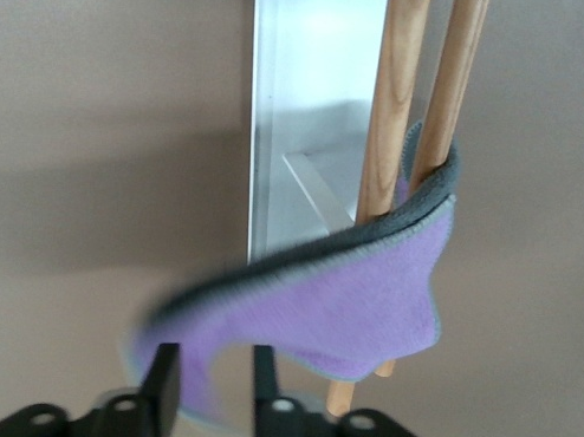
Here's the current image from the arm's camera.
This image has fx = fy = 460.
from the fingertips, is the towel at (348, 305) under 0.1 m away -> Yes
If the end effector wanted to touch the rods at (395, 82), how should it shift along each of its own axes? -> 0.069 m to the right, 0.112 m up, 0.023 m forward
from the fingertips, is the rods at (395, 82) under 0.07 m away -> No
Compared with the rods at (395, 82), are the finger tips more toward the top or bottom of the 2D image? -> Bottom
